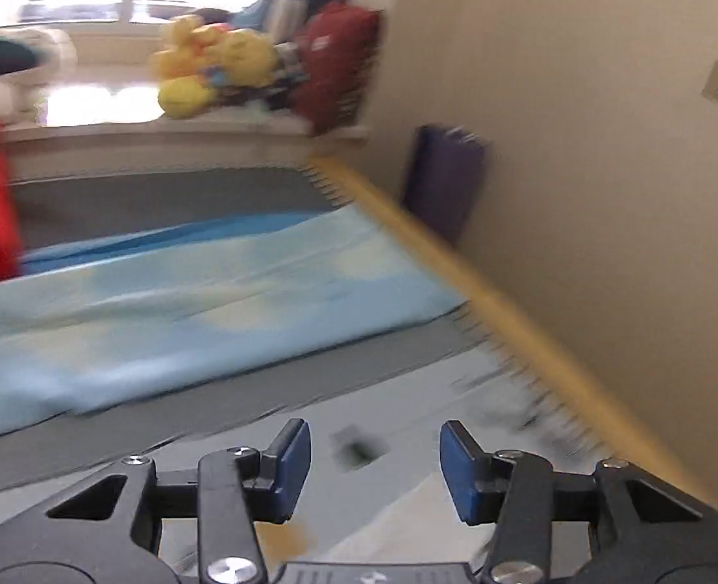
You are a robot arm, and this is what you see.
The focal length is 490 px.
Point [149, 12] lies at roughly 61.7 inches from the camera.
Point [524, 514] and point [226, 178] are 48.3 inches apart.
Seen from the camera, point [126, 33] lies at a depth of 58.3 inches.
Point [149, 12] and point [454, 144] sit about 53.4 inches from each other.
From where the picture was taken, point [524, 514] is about 2.9 inches away.
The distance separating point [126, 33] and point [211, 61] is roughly 27.2 inches.
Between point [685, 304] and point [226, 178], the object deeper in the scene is point [226, 178].
